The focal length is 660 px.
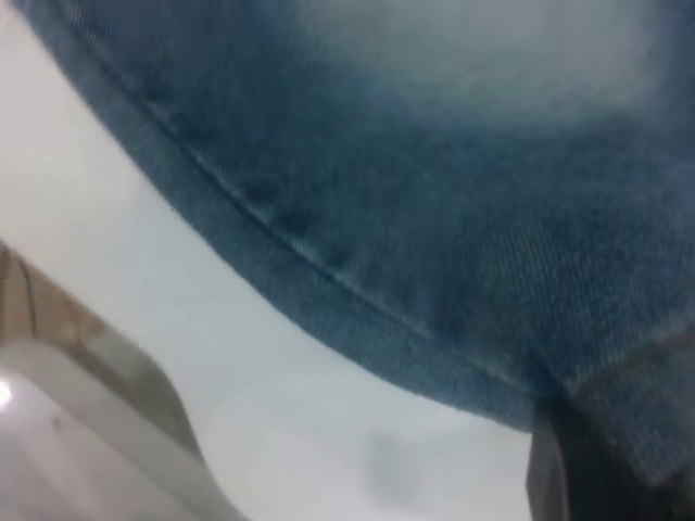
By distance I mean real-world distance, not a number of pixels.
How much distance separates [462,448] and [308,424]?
0.06 meters

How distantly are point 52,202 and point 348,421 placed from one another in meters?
0.14

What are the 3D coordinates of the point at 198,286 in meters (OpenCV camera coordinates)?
(-0.055, 0.008, 0.254)

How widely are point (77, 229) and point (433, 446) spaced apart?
0.525ft

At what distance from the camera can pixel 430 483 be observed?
0.801ft

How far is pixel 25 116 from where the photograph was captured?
0.26m

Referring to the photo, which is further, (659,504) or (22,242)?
(22,242)

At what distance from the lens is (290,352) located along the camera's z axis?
0.819 feet

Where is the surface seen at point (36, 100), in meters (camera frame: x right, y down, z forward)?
(-0.117, -0.064, 0.255)

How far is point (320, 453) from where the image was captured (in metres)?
0.25

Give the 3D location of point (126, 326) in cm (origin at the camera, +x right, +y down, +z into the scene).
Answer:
(-8.4, 2.3, 26.0)

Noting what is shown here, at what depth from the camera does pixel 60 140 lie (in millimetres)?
257

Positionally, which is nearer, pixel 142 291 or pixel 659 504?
pixel 659 504

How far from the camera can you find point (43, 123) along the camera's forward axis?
0.841ft

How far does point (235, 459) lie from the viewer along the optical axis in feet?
0.84

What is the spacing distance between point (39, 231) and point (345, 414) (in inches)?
5.52

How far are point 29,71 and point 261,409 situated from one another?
15.6 cm

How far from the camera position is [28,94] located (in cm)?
25.5

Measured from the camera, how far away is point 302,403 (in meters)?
0.25

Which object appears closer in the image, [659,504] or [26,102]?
[659,504]

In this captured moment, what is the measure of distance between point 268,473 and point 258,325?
57mm
